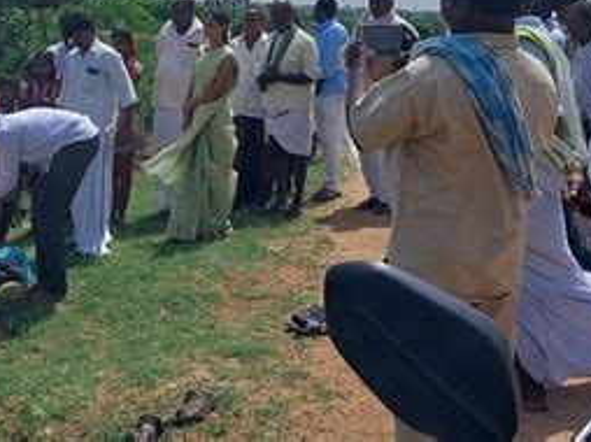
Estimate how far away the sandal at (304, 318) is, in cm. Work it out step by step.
Edge pixels: (286, 323), (326, 323)
Physical size ≈ 19.8 cm
Size in the image = 326 - 286 = 40 px
Focal length ≈ 1230 px
Distance from the camera = focal length · physical size / size in the image = 1230 · 19.8 / 40 = 608.9 cm
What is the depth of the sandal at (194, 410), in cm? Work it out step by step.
Edge pixels: (206, 390), (180, 427)
Physical size ≈ 19.1 cm
Size in the image = √((206 - 180)² + (427 - 390)²) = 45 px
Distance from the camera = focal length · physical size / size in the image = 1230 · 19.1 / 45 = 522.1 cm
